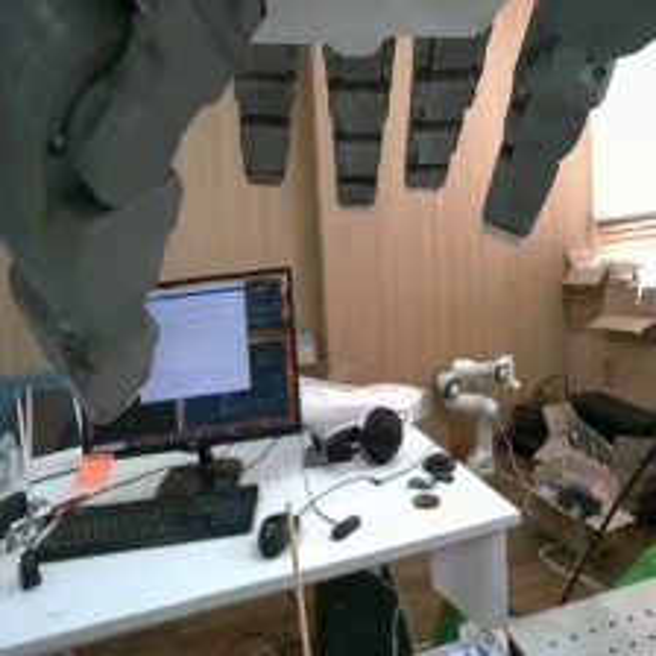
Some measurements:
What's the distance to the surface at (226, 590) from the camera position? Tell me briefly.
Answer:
About 0.663 m.
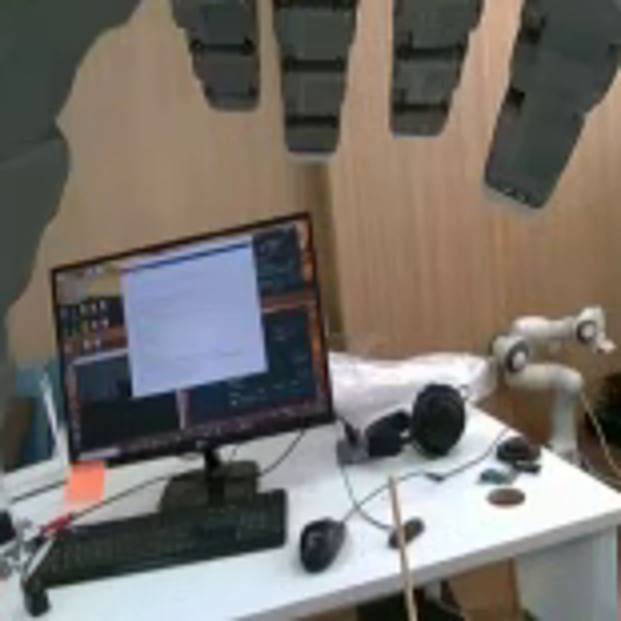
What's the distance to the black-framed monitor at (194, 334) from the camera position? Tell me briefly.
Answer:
About 1.091 m.
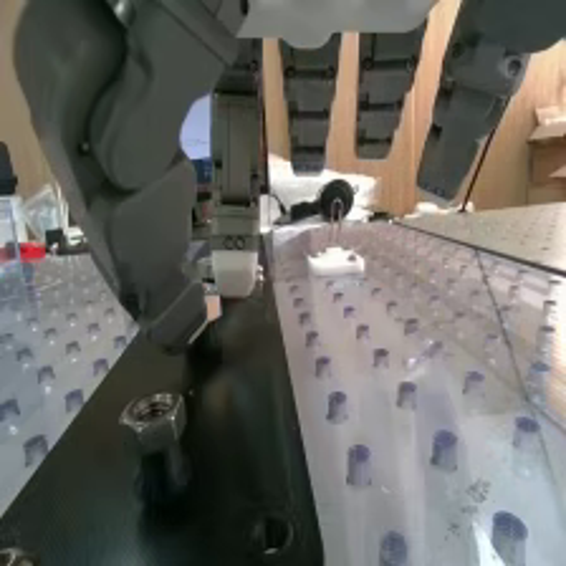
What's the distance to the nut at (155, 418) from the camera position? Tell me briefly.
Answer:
About 0.078 m.
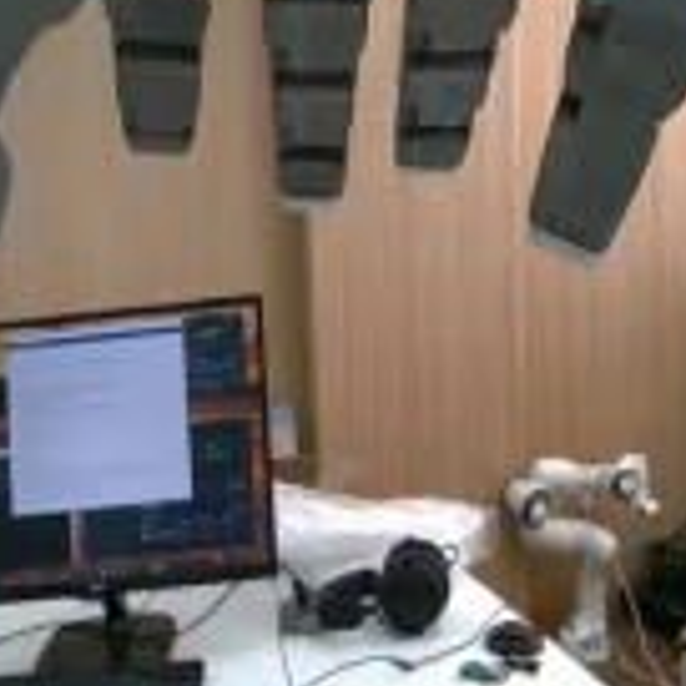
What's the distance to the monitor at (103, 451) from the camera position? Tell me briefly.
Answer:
About 1.006 m.
